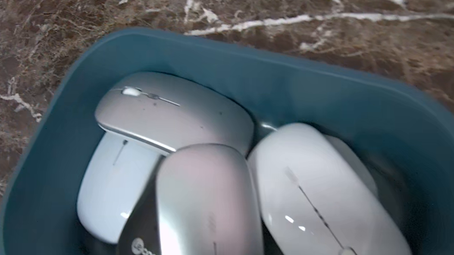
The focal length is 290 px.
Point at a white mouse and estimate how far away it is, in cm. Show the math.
Position in the image: (336, 234)
Endpoints: (282, 251), (369, 189)
Apparent size = √((369 - 282)² + (251 - 189)²) = 107 px
Real size ≈ 5.6 cm
Depth = focal length · real size / apparent size = 290 · 5.6 / 107 = 15.2 cm
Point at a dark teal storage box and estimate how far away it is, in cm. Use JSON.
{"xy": [377, 112], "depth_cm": 14.7}
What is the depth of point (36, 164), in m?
0.198
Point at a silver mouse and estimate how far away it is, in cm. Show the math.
Position in the image: (207, 200)
Endpoints: (160, 252), (262, 243)
Apparent size = √((262 - 160)² + (252 - 243)²) = 102 px
Real size ≈ 5.6 cm
Depth = focal length · real size / apparent size = 290 · 5.6 / 102 = 15.9 cm
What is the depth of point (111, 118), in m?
0.197
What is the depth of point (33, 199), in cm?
20.0
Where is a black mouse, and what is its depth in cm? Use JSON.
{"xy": [138, 244], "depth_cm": 18.6}
